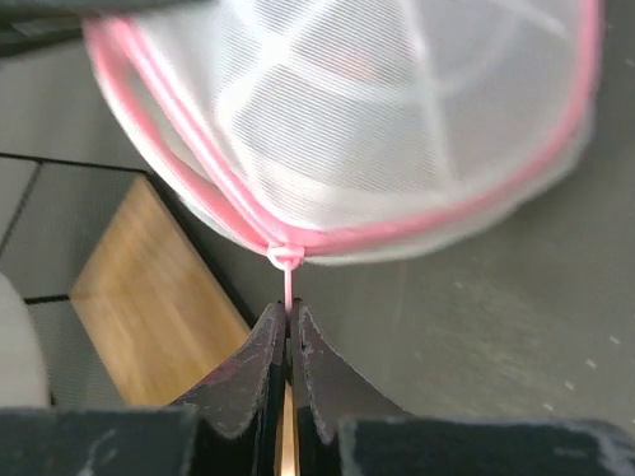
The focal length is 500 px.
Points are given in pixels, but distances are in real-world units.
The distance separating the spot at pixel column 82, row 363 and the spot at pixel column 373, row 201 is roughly 440 millimeters.
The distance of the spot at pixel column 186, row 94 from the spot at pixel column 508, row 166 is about 94 millimeters.
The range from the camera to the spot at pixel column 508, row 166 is 137 millimeters.
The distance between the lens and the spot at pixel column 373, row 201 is 137 millimeters.
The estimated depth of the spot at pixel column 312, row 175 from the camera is 140 millimeters.
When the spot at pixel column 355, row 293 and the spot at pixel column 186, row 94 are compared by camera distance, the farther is the spot at pixel column 355, row 293.
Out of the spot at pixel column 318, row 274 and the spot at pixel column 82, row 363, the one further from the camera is the spot at pixel column 82, row 363.
